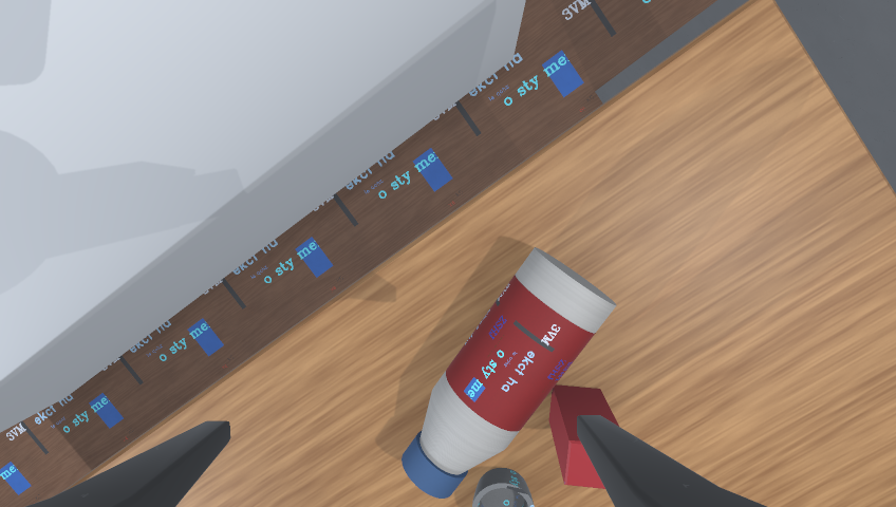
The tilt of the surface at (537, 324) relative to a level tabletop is 15°.
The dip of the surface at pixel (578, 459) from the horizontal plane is 0°.
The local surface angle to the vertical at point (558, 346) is 70°.
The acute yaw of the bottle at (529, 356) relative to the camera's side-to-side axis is 56°.
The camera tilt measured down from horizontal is 80°.
